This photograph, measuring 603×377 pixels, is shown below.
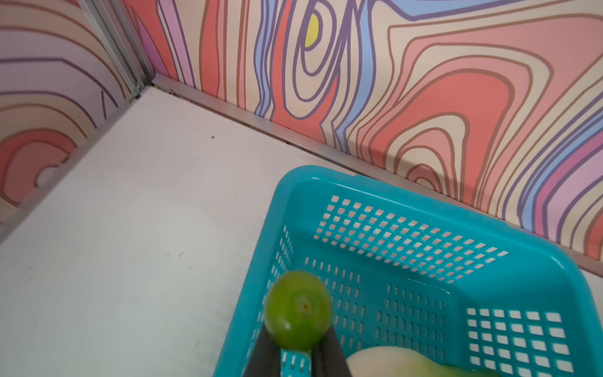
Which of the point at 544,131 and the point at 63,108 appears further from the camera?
the point at 63,108

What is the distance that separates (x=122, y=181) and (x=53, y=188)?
7.4 centimetres

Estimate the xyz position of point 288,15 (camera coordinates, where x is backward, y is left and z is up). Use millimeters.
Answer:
(-244, 14, 172)

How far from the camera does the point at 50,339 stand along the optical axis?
0.21 m

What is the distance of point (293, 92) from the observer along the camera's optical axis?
0.32 meters

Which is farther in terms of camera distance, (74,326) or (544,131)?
(544,131)

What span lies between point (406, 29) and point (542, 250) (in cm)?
21.7

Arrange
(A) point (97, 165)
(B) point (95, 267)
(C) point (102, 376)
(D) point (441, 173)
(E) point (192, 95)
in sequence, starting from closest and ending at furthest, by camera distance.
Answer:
(C) point (102, 376) → (B) point (95, 267) → (A) point (97, 165) → (D) point (441, 173) → (E) point (192, 95)

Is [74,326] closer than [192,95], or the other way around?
[74,326]

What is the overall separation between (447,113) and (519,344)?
0.22 meters

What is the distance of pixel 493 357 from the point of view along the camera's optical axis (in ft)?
0.72

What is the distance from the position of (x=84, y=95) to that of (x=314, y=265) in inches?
14.94

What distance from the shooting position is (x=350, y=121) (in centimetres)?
32.1

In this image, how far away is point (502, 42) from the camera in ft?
0.68

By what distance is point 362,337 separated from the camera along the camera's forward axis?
0.792 ft

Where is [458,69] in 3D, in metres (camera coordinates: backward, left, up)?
(-0.232, -0.154, 0.110)

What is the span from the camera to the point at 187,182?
28.9 centimetres

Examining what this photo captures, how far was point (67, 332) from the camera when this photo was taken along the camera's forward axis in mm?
210

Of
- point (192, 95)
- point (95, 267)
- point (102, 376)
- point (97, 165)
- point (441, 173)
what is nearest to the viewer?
point (102, 376)

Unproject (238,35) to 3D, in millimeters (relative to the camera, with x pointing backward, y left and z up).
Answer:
(-280, 78, 175)

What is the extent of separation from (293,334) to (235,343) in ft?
0.31

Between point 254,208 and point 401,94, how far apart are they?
0.21m

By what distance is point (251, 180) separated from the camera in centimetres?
30.5
